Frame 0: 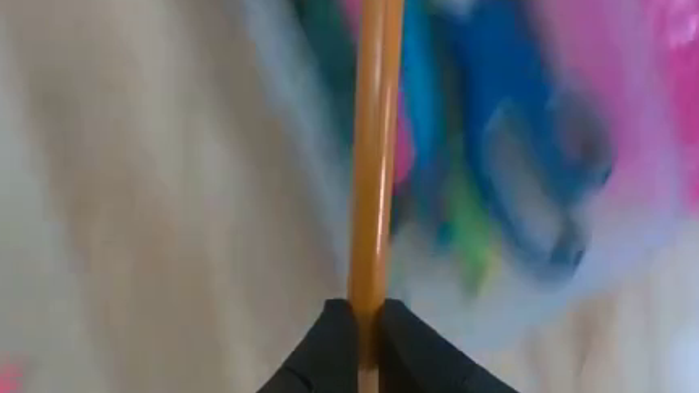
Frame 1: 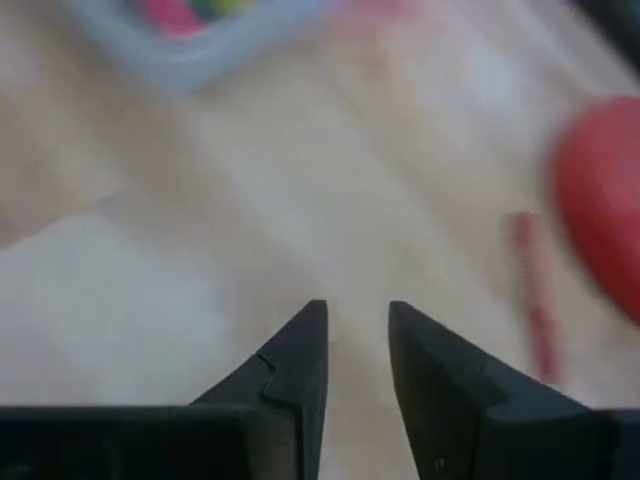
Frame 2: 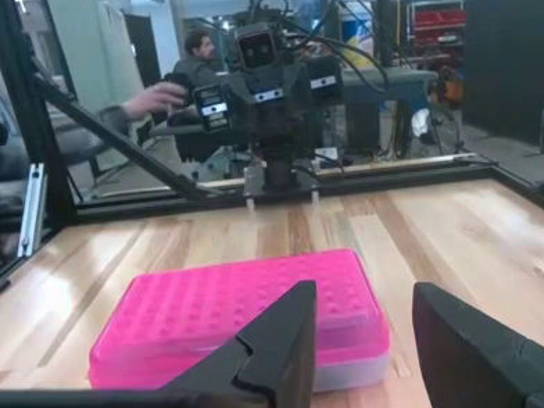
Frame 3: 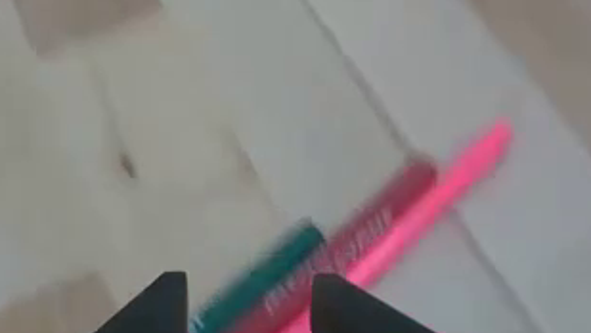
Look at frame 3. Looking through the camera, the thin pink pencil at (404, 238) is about 176 millimeters away.
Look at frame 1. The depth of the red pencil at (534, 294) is 211 millimeters.
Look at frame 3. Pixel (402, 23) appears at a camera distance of 214 millimeters.
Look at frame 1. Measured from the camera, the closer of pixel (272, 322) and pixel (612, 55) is pixel (272, 322).
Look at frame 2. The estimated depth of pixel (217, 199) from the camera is 767 millimeters.
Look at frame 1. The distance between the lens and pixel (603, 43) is 322 millimeters.
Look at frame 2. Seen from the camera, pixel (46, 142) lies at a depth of 743 millimeters.
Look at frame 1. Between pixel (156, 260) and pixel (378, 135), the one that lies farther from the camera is pixel (378, 135).
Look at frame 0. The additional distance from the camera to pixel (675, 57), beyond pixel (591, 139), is 54 millimeters.
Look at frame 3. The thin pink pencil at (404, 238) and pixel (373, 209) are 12 millimeters apart.
